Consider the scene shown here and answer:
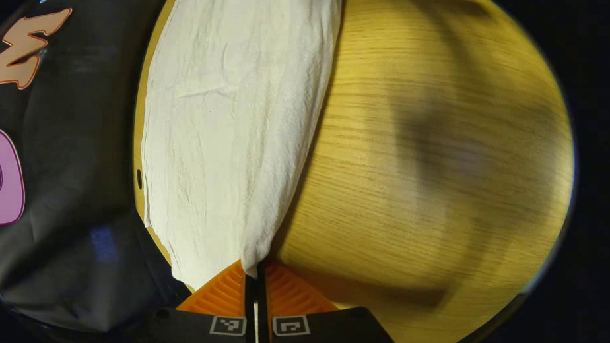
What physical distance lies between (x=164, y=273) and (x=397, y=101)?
2.454 ft

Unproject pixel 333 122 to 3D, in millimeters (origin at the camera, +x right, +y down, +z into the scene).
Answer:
(14, -27, 99)

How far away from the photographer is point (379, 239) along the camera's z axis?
0.295ft

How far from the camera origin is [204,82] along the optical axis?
15.8 centimetres

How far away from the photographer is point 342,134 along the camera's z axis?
9.7cm

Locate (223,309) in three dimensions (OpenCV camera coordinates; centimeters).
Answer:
(-3.1, 6.8, 6.7)

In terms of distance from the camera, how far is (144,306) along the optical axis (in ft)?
1.25

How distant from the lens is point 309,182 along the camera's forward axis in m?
0.11

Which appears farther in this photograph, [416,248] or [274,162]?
[274,162]

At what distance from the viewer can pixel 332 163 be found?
0.10 metres

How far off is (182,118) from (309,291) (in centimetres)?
21.0

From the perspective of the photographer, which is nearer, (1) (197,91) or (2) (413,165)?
(2) (413,165)

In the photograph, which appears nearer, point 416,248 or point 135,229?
point 416,248

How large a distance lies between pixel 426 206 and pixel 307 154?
66 mm

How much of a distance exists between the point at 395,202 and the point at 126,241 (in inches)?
27.09

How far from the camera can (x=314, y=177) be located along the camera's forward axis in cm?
10.9

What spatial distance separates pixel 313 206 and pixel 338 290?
5.8 cm

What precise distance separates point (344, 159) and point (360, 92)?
0.04 m

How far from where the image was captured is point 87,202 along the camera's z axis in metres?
0.33

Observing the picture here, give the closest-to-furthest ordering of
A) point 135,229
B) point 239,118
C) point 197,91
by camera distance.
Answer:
1. point 239,118
2. point 197,91
3. point 135,229

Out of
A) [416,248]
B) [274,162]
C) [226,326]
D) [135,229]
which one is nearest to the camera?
[226,326]

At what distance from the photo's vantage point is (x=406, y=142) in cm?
8.0

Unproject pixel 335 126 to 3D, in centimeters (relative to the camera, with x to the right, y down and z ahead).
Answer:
(1.5, -2.4, 9.9)
